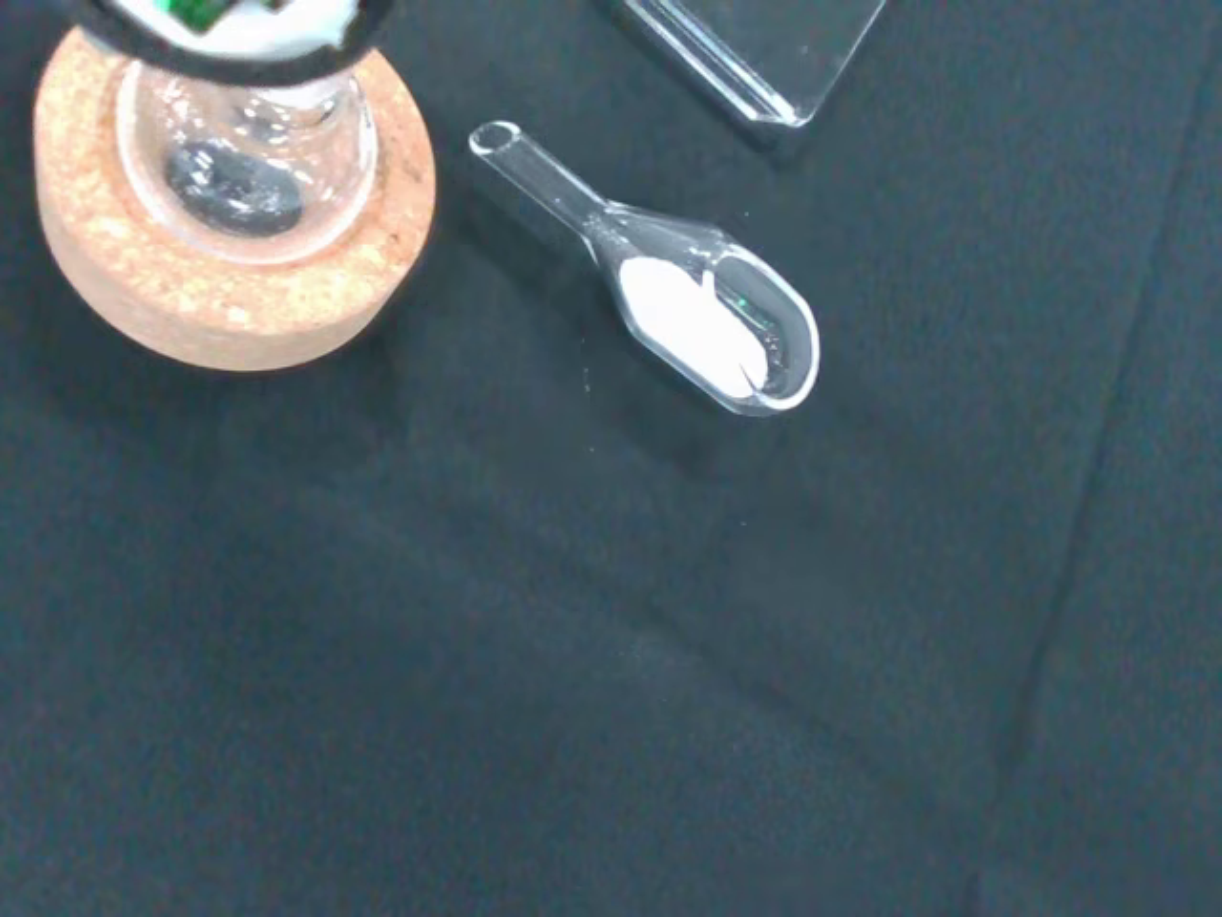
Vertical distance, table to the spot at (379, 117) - 1.1 inches
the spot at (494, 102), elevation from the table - 0.0 inches
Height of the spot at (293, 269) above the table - 1.1 inches
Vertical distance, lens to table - 10.2 inches
